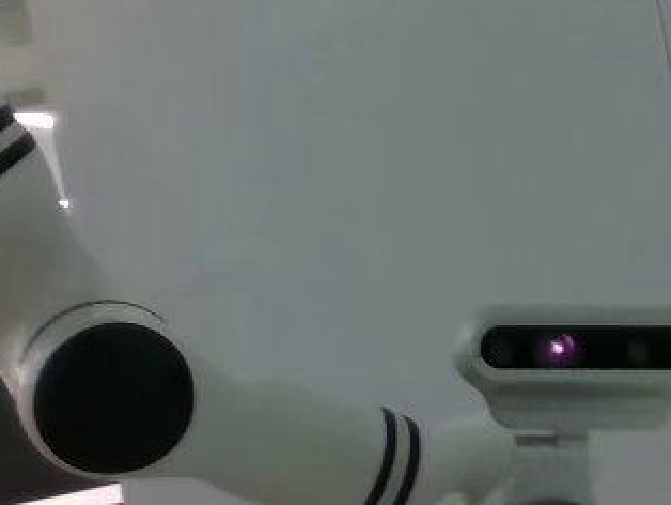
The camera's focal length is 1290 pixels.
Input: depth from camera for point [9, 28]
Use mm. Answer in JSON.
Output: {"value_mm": 5365}
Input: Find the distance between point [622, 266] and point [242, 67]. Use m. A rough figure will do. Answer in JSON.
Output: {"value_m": 0.27}
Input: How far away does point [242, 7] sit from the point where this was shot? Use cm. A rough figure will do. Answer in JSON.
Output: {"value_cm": 82}
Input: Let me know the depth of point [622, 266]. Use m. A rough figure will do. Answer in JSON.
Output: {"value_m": 0.78}
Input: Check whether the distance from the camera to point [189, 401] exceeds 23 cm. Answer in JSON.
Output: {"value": true}
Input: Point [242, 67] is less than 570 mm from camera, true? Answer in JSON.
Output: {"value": false}
